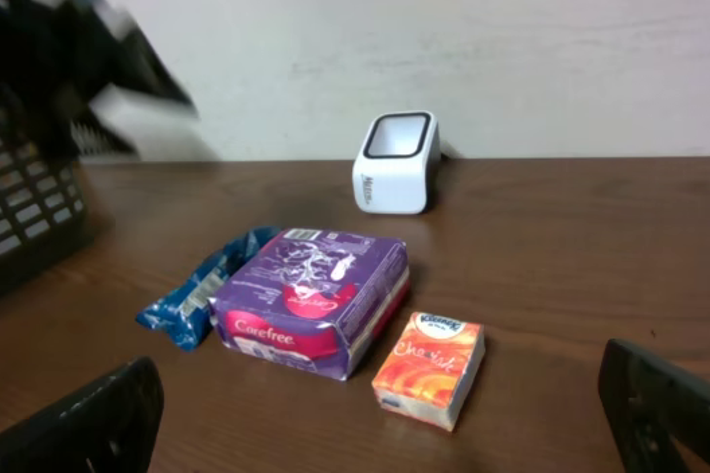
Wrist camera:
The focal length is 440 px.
(1) To put the blue packet at (x=178, y=313) on the opposite side of the barcode at (x=297, y=233) in the camera's view, should it be moved left or right?
Solution: right
(2) Quick one: tapping the barcode at (x=297, y=233) to move it farther from the blue packet at (x=178, y=313). right or left side, as seen in the image?
Solution: left
